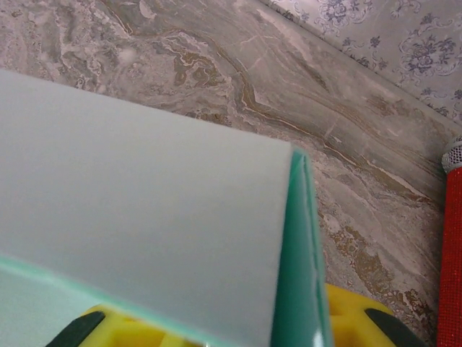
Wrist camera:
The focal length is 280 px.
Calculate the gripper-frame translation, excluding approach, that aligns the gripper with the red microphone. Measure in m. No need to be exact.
right: 0.16 metres / down: 0.11 metres
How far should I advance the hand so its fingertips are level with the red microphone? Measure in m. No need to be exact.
approximately 0.07 metres
